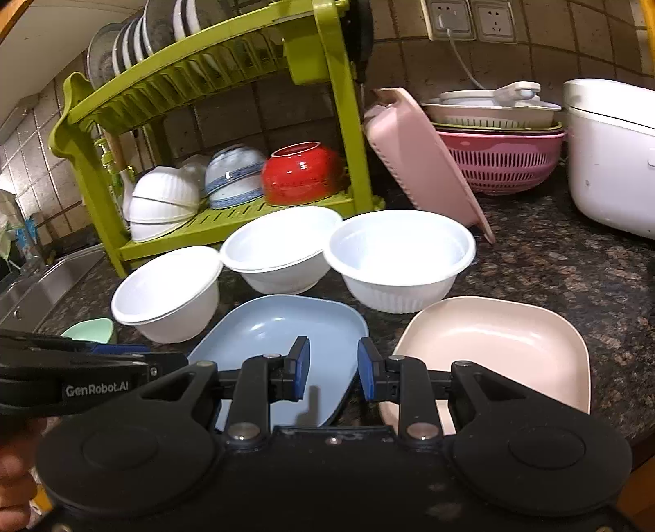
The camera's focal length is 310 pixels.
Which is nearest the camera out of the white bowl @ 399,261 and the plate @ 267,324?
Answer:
The plate.
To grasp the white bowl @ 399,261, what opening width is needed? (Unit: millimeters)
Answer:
108 mm.
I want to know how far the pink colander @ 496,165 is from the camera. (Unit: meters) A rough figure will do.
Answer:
0.35 m.
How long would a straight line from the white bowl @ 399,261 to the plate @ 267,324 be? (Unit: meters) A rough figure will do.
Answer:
0.14 m.
